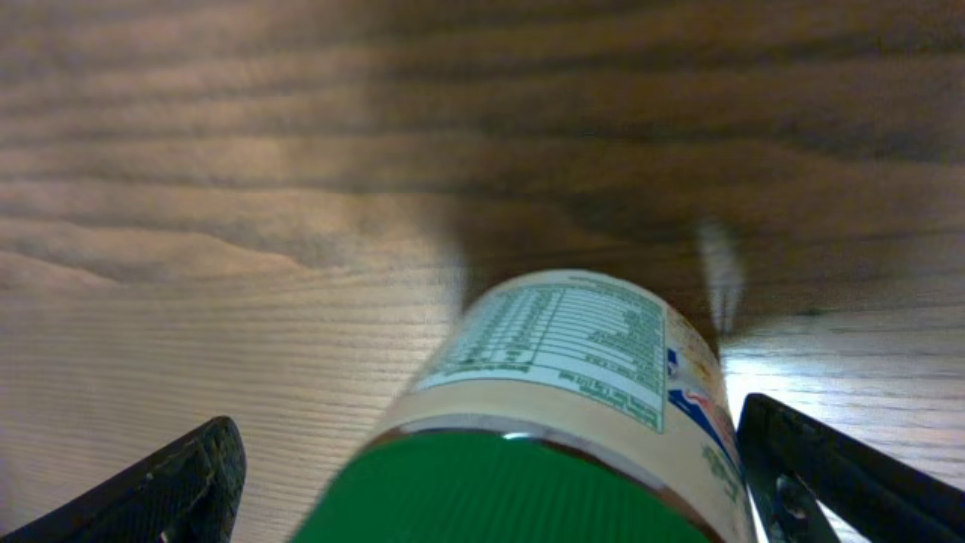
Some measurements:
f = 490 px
Does the green-lidded jar near (554, 436) appear on the left or right relative to the tool tip? -> right
Vertically, in the tool's frame, how far is it from the tool tip's line to the green-lidded jar near (554, 436), in centimetres? -> up: 2.6
